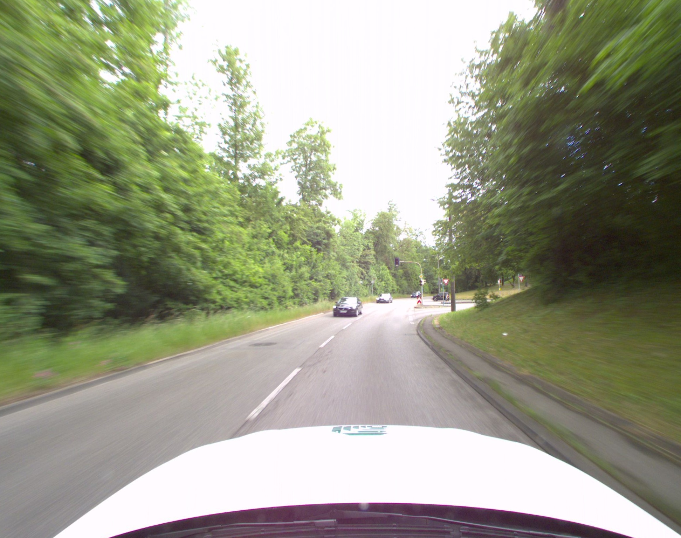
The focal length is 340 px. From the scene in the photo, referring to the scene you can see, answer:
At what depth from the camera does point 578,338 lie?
21.4ft

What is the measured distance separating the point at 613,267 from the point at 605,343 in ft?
16.7

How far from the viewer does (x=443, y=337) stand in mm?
11186

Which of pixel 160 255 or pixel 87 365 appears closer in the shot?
pixel 87 365

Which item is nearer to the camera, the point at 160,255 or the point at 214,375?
the point at 214,375

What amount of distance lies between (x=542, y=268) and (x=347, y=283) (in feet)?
90.7

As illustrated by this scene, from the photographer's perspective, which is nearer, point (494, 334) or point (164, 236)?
point (494, 334)

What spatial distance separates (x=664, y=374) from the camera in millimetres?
3977

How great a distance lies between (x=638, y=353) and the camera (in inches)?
192

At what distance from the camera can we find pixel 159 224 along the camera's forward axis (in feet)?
30.1

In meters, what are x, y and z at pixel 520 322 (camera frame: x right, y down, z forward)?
(5.35, 1.56, 9.78)

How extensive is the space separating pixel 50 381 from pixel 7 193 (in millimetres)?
3159

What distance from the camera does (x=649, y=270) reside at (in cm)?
791

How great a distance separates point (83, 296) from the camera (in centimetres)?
840

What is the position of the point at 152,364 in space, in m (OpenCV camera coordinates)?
(-4.17, 2.11, 7.60)

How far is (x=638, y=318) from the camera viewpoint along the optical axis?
241 inches

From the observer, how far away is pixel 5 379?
5.15m

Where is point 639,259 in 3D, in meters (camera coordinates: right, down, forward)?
(7.71, -0.24, 8.48)

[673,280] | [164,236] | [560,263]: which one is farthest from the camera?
[164,236]

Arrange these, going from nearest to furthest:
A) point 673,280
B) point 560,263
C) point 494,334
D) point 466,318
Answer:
point 673,280
point 494,334
point 560,263
point 466,318

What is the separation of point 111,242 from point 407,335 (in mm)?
10007

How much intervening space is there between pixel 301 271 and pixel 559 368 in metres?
23.6

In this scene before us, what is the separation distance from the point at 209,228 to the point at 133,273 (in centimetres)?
290
